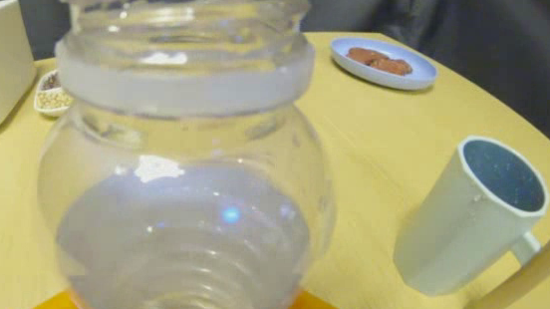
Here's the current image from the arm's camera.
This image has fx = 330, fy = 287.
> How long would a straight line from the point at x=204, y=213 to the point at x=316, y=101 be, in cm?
37.6 cm
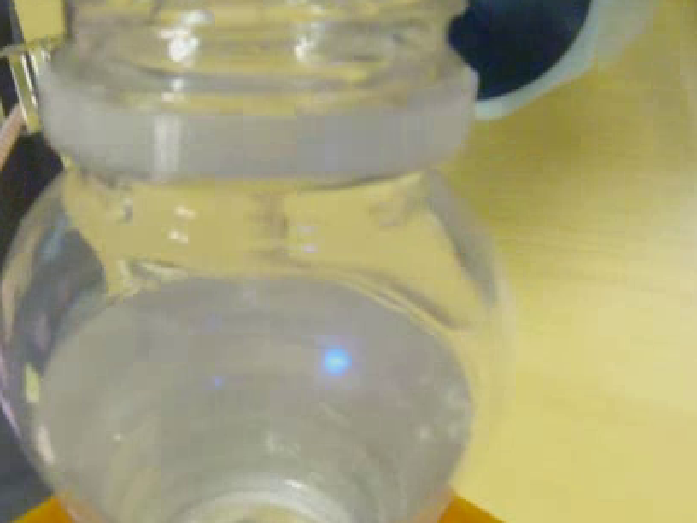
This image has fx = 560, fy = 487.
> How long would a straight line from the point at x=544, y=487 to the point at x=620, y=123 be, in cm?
25.7 cm
